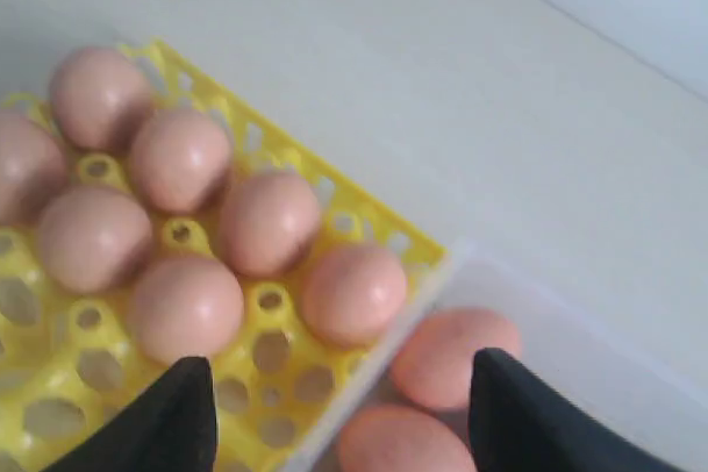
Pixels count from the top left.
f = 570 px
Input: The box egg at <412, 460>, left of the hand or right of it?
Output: Right
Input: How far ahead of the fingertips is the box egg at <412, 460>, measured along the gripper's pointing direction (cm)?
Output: 7.3 cm
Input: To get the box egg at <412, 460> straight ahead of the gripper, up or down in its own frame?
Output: Down
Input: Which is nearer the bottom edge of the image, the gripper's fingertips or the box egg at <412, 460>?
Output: The box egg at <412, 460>
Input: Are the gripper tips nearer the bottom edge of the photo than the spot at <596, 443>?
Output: No
